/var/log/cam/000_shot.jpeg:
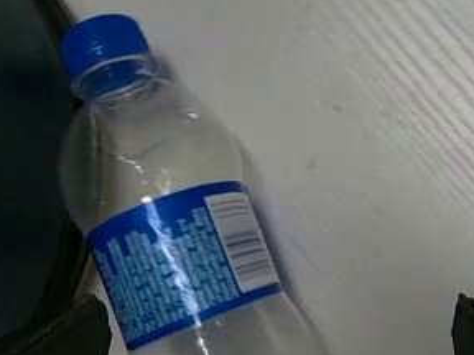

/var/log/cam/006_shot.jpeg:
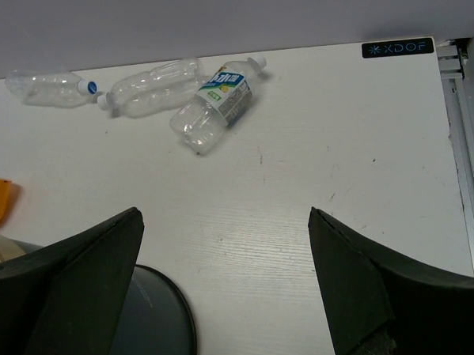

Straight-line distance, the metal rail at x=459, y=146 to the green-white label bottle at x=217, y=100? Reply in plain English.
I'd say 36.4 centimetres.
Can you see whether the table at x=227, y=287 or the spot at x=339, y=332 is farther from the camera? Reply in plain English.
The table at x=227, y=287 is further.
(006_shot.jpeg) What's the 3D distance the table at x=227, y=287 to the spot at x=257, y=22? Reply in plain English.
Around 43.7 centimetres, point to point.
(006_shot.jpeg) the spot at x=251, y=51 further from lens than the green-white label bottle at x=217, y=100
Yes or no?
yes
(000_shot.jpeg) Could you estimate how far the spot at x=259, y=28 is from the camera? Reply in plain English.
Maybe 25.7 centimetres.
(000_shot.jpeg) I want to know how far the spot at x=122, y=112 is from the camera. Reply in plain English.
The spot at x=122, y=112 sits about 22.4 centimetres away.
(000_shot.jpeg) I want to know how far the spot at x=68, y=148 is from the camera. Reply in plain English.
The spot at x=68, y=148 sits about 23.0 centimetres away.
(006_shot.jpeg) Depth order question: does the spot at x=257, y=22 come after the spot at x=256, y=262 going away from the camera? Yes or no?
yes
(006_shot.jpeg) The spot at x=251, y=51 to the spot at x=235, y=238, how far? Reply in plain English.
Around 35.9 centimetres, point to point.
